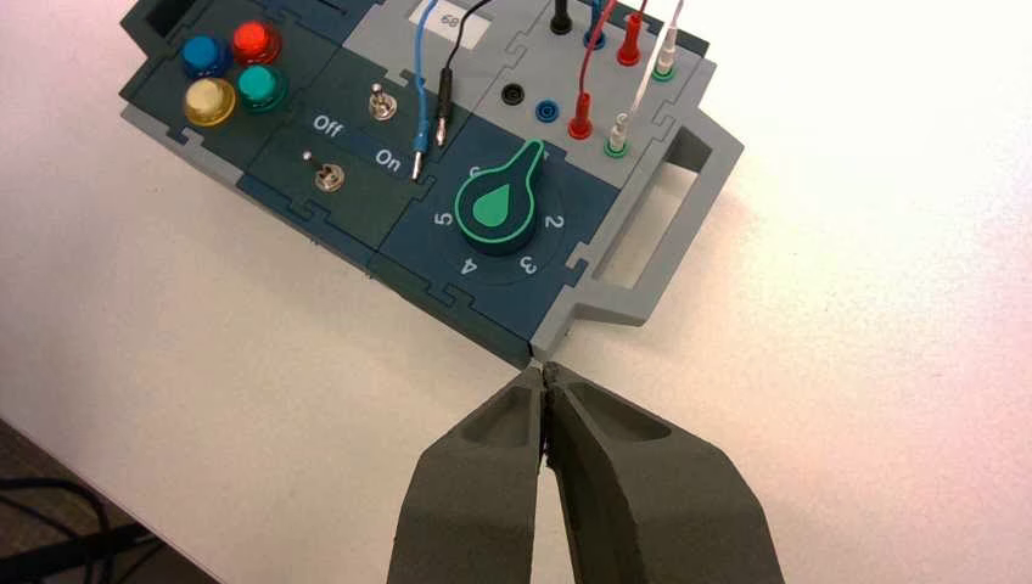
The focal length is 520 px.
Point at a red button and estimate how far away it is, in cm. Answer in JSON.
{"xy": [256, 37], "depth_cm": 32.2}
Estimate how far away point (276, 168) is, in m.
0.309
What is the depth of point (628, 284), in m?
0.365
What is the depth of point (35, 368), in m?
0.385
